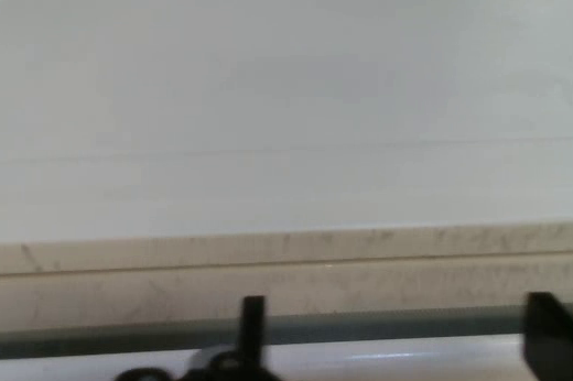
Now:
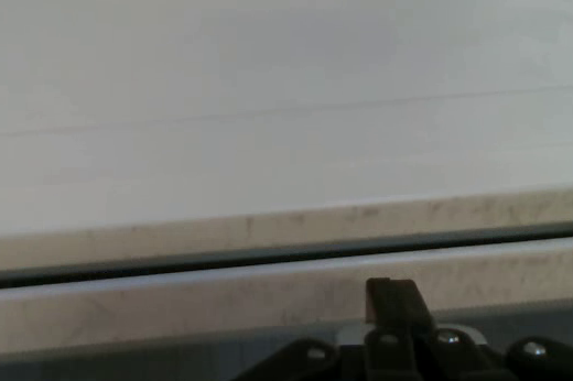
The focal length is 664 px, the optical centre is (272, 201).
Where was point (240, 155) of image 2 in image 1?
[278, 184]
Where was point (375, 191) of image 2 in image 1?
[391, 217]
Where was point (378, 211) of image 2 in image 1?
[393, 235]
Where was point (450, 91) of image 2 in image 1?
[454, 139]
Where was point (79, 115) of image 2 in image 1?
[141, 144]
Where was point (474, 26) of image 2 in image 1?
[476, 84]
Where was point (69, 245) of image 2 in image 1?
[137, 250]
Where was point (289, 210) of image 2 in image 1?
[319, 230]
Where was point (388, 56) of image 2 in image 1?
[402, 106]
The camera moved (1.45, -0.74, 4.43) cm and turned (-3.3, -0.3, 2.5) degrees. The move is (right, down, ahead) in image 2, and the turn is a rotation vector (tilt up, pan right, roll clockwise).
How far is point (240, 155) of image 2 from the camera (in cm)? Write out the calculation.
Same point in image 1: (278, 184)
Lens distortion: small
Corrected for the turn = (278, 184) rotated by (3.3, 0.3, -2.5) degrees = (280, 145)
Shift in x = 280 - 240 = 40 px
Pixels from centre = 280 - 272 = 8 px
Depth = (focal length * move right - pixels from centre * move ahead) / shift = (664 * 1.45 - 8 * 4.43) / 40 = (962.8 - 35.44) / 40 = 927.36 / 40 = 23.2 cm
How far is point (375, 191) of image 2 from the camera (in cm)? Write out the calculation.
Same point in image 1: (391, 217)
Lens distortion: small
Corrected for the turn = (391, 217) rotated by (3.3, 0.3, -2.5) degrees = (394, 173)
Shift in x = 394 - 375 = 19 px
Pixels from centre = 394 - 272 = 122 px
Depth = (focal length * move right - pixels from centre * move ahead) / shift = (664 * 1.45 - 122 * 4.43) / 19 = (962.8 - 540.46) / 19 = 422.34 / 19 = 22.2 cm
